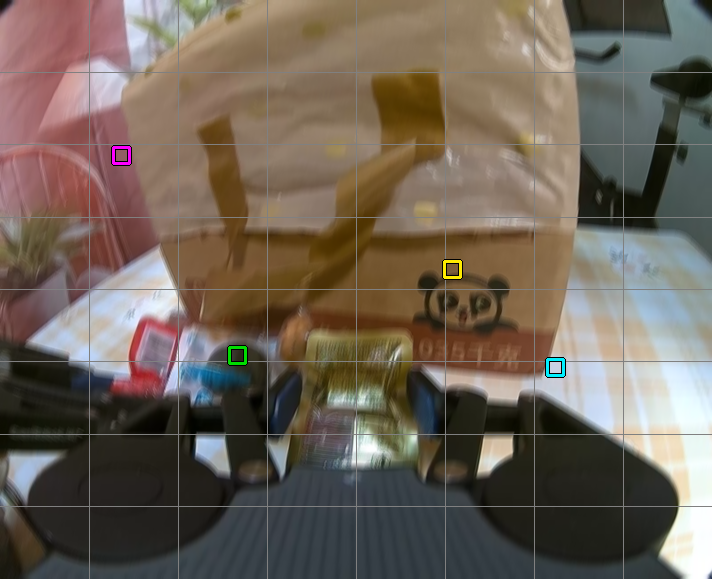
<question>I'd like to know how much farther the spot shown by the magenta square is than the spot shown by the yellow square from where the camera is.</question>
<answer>Around 33.7 cm</answer>
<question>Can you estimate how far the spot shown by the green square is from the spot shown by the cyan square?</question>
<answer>Around 20.2 cm</answer>
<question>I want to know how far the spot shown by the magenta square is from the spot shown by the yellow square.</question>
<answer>Around 65.6 cm</answer>
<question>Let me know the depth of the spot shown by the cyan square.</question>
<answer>Around 17.2 cm</answer>
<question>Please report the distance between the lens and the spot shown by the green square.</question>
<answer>Around 20.6 cm</answer>
